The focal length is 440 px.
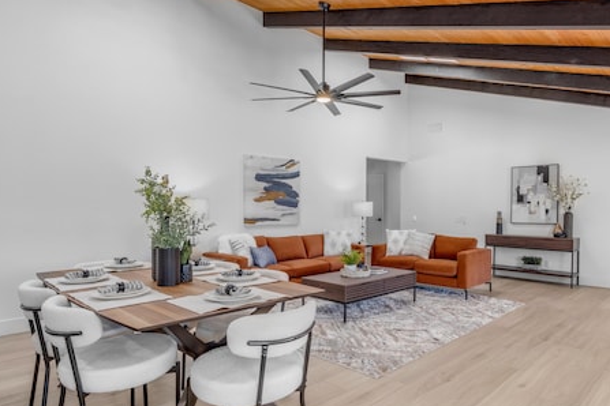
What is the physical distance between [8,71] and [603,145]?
7.79 metres

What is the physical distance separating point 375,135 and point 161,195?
6343mm

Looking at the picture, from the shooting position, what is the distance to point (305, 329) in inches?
81.7

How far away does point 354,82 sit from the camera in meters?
5.04

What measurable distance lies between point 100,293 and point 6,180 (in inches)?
112

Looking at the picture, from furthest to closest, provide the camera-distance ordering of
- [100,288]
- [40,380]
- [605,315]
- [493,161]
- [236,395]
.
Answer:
[493,161], [605,315], [40,380], [100,288], [236,395]

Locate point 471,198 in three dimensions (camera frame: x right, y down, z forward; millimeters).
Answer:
(3198, -90, 8141)

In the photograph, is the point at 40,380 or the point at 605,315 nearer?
the point at 40,380

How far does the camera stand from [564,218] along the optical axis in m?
6.71

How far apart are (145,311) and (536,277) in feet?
22.8

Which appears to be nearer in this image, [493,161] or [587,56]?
[587,56]

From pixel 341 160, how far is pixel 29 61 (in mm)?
4755

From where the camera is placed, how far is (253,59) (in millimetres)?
6636

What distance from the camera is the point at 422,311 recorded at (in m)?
5.19

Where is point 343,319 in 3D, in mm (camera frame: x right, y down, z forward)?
(441, 1318, 4904)

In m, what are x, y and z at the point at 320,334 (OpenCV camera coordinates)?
(0.16, 1.33, 4.42)

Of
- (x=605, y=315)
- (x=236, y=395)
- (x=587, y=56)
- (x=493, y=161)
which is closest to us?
(x=236, y=395)

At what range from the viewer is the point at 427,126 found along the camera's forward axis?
886 centimetres

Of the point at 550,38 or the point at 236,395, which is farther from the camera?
the point at 550,38

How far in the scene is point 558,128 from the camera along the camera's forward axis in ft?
23.0

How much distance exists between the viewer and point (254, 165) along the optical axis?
21.8 ft

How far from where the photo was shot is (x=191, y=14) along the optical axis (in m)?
5.94

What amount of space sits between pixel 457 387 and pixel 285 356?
152 centimetres
